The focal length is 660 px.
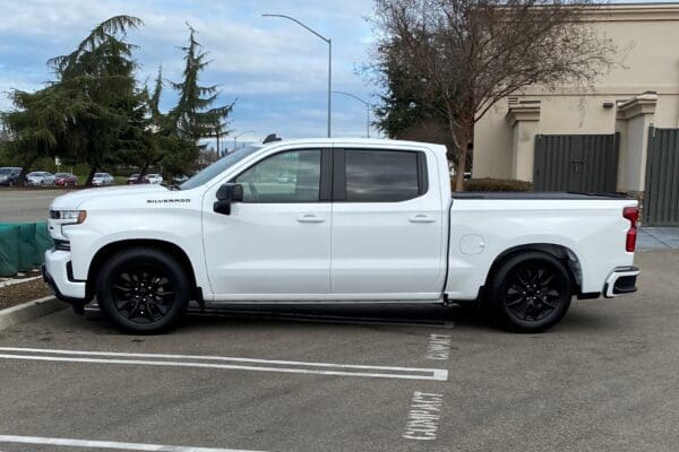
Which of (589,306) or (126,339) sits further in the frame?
(589,306)

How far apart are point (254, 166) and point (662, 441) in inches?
161

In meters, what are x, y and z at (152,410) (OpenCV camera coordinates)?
(-1.29, 1.28, 4.58)

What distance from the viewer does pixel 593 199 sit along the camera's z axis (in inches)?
267

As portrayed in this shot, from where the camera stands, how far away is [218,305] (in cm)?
778

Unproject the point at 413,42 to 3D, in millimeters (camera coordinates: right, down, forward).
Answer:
(2040, -5062, 18281)

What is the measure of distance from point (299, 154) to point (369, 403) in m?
2.68

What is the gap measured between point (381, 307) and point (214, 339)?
2314 mm

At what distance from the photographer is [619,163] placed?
1750cm

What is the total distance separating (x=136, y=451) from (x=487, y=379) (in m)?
2.76

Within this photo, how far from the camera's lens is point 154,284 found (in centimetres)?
636

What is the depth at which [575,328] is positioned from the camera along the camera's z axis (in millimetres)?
7047

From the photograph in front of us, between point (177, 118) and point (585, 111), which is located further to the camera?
point (177, 118)

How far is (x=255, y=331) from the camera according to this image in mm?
6730

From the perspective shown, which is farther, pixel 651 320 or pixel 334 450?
pixel 651 320

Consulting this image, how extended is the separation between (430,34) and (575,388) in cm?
1452

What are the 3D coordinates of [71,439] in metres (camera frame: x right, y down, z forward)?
(-1.66, 1.32, 4.12)

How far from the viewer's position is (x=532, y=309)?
22.0ft

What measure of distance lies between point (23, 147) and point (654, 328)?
4509 cm

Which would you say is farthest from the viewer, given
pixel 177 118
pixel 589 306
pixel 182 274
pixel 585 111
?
pixel 177 118

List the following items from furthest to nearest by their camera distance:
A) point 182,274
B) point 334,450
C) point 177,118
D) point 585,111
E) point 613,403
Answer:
point 177,118
point 585,111
point 182,274
point 613,403
point 334,450

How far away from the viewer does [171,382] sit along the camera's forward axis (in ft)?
16.9

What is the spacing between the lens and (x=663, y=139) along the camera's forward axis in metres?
15.3
